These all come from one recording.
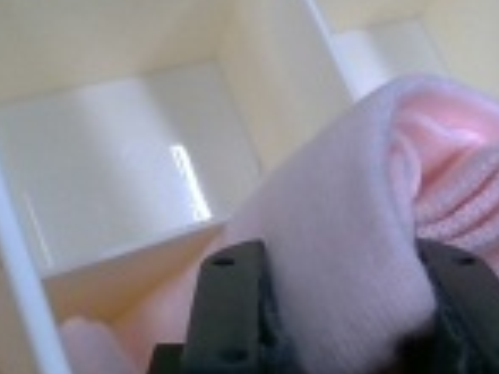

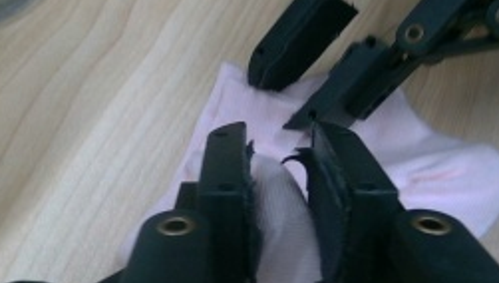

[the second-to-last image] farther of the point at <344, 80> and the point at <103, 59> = point at <103, 59>
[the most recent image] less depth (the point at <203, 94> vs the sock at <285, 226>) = sock at <285, 226>
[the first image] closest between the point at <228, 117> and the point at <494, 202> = point at <494, 202>
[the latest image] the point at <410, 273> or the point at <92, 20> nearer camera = point at <410, 273>
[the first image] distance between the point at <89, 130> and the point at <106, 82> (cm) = 1.3
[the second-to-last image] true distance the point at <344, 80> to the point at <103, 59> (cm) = 5.9
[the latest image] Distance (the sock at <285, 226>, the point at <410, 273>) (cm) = 3.4
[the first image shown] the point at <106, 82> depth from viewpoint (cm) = 17.9
